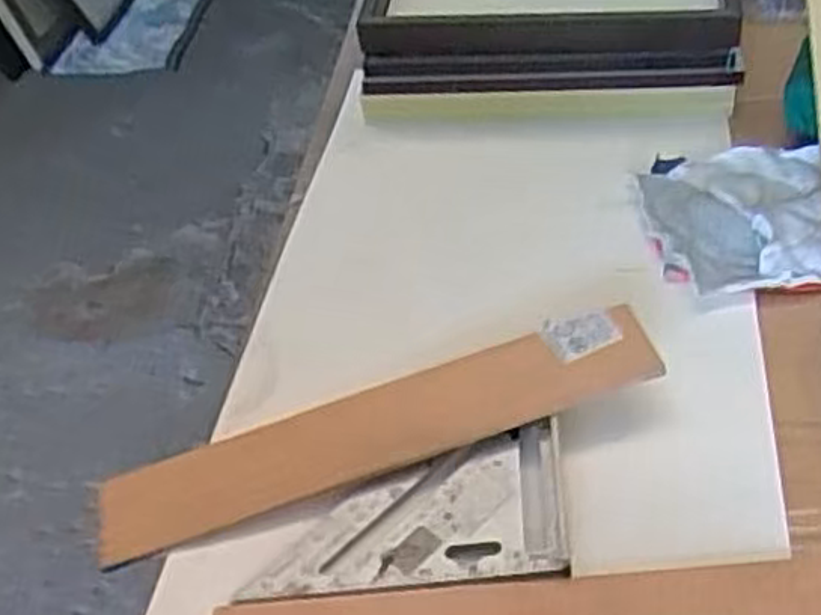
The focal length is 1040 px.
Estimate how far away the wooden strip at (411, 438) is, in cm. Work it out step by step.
Edge pixels: (96, 530), (648, 335)
True span ≈ 35.2 cm
Span in pixels = √((648 − 96)² + (530 − 335)²) = 585 px
Distance from the camera = focal length × true span ÷ span in pixels = 1040 × 35.2 ÷ 585 = 62.6 cm
